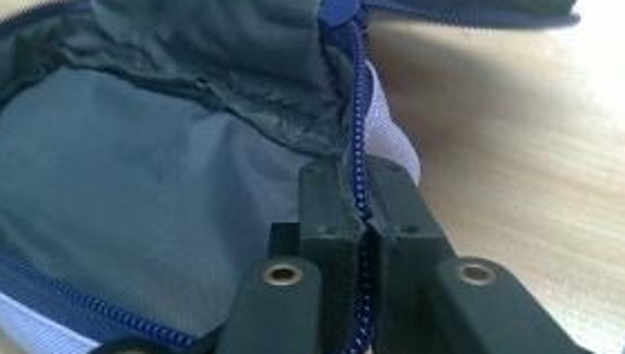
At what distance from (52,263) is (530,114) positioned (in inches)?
7.75

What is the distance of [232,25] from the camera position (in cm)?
20.1

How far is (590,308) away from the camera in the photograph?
0.14m

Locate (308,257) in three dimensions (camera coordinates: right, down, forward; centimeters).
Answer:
(-0.1, 1.3, 8.0)

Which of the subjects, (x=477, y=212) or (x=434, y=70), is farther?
(x=434, y=70)

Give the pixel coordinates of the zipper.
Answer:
(356, 92)

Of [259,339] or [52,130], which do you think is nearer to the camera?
[259,339]

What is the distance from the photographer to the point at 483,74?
0.21m

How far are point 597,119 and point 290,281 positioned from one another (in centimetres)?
16.4

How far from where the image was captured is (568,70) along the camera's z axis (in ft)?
0.67

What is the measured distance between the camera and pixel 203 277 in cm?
17.1

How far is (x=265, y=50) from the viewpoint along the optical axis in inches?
7.83

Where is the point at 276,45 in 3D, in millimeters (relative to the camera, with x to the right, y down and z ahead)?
(-14, -53, 195)

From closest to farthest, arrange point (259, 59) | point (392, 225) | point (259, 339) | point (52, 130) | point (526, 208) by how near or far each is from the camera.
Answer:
point (259, 339)
point (392, 225)
point (526, 208)
point (259, 59)
point (52, 130)

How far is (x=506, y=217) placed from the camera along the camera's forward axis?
0.17 meters

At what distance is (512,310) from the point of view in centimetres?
6.5

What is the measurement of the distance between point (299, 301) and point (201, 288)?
110mm

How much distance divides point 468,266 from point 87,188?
0.593ft
